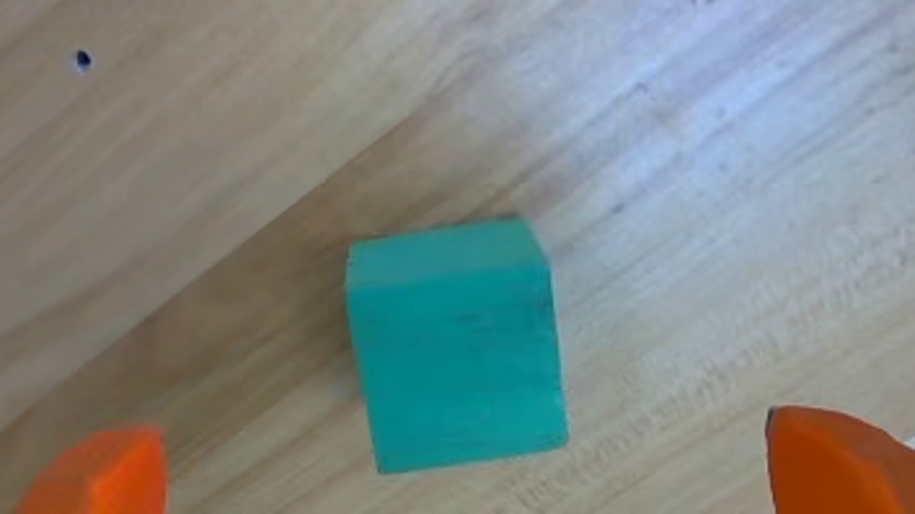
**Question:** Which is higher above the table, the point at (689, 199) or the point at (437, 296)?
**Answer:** the point at (437, 296)

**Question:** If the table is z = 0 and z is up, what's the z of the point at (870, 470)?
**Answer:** 5.1 inches

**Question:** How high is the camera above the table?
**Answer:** 9.1 inches

